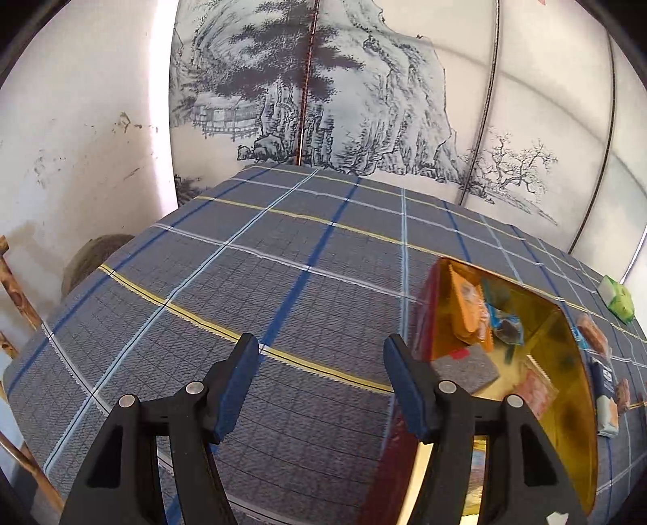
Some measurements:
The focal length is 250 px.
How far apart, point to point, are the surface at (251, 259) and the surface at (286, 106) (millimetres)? 545 millimetres
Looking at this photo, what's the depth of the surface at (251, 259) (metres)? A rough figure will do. 0.26 metres
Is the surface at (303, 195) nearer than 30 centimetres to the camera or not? No
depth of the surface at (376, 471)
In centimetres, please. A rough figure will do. 11 centimetres
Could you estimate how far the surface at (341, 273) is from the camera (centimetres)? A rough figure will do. 26 centimetres
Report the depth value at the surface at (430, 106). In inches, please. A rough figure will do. 20 inches
